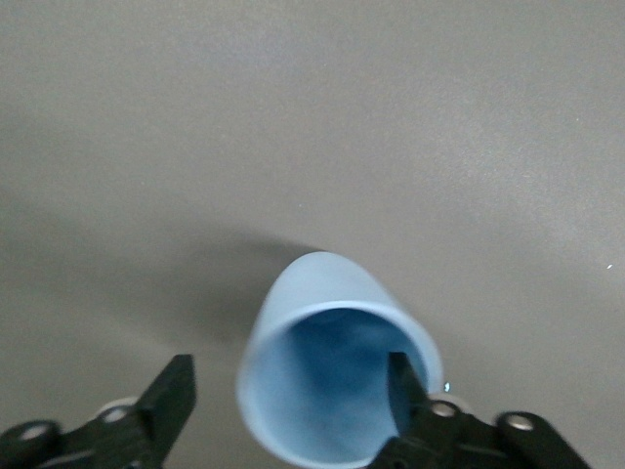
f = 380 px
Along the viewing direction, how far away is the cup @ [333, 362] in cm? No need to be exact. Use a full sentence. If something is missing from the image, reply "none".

Seen from the camera, the cup @ [333, 362] lies at a depth of 21 cm.

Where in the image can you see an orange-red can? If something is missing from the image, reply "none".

none

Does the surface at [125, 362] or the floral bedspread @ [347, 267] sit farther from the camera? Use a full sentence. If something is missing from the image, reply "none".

none

